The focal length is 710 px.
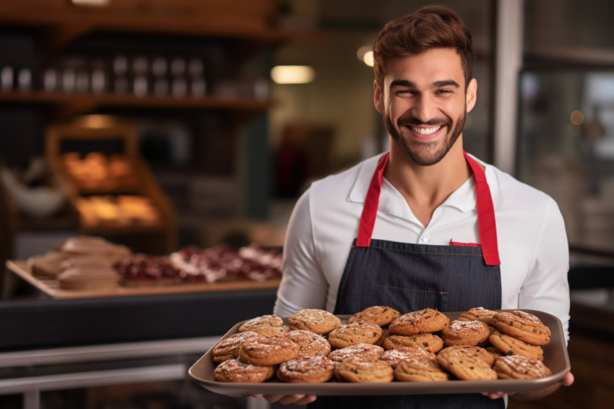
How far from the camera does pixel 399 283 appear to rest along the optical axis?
1.74m

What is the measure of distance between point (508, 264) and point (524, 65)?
1.81 meters

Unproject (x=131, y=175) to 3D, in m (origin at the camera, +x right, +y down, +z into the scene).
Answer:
(-1.37, -0.23, 5.59)

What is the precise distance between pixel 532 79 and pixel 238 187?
2.92m

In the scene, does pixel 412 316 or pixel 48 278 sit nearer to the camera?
pixel 412 316

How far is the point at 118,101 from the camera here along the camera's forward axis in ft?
17.1

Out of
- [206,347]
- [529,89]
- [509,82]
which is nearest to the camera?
[206,347]

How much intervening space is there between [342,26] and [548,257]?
654cm

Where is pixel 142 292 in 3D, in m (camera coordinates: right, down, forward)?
(-0.64, 0.34, 2.77)

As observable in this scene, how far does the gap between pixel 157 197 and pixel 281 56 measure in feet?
15.0

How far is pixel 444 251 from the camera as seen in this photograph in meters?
1.72

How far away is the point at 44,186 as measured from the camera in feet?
15.8

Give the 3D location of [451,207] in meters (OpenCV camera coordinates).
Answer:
(0.36, 0.01, 1.76)

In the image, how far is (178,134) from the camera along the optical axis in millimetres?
6066

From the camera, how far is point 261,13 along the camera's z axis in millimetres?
5812

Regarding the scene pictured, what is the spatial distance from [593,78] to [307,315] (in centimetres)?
373

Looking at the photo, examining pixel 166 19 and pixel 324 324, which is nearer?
pixel 324 324

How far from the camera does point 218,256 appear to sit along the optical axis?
3.49m

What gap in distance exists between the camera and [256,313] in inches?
109

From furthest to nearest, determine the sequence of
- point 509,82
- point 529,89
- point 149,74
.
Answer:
point 149,74 > point 529,89 > point 509,82

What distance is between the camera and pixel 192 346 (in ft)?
8.73

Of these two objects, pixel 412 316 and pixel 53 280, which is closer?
pixel 412 316

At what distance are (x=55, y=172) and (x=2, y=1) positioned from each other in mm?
1191
